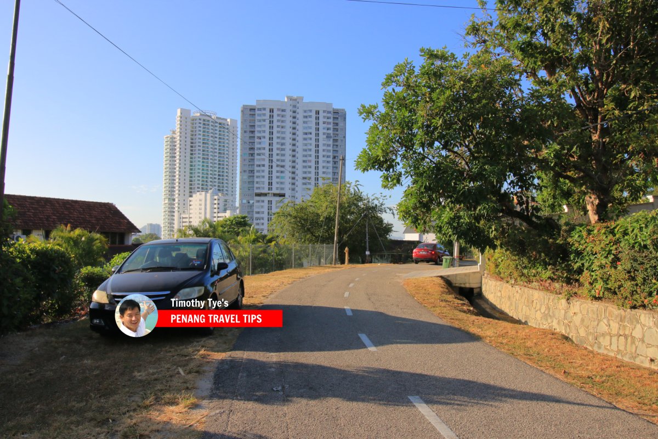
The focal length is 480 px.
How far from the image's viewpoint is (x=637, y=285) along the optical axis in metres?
9.27

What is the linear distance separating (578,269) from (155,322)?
1004 cm

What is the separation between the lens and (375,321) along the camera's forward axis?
1049 centimetres

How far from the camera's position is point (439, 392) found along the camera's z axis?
5.57 meters

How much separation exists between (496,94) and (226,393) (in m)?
10.6

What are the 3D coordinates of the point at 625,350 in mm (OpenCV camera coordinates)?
(5871, 2591, 9477)

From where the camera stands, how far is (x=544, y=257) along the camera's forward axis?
1297 centimetres

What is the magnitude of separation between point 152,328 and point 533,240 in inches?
396

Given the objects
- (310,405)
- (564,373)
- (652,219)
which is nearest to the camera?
(310,405)

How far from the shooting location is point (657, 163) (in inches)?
517

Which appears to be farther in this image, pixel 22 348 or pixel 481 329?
pixel 481 329

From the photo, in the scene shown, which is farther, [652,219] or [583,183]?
[583,183]

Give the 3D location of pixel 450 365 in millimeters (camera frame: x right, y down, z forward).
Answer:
(1741, 2095, 6859)

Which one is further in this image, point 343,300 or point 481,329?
point 343,300

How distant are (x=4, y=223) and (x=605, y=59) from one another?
14680 mm

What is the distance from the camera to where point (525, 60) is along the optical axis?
45.3 feet

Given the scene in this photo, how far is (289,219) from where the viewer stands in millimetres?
48281

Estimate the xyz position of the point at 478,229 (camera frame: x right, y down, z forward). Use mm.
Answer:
(4063, 275, 12961)

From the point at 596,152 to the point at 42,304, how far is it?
46.5 feet

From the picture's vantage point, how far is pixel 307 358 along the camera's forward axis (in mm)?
7043

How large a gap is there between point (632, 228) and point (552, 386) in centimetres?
502

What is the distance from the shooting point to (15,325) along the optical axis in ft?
25.3

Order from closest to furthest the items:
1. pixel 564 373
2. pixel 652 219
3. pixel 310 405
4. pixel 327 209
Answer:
pixel 310 405, pixel 564 373, pixel 652 219, pixel 327 209
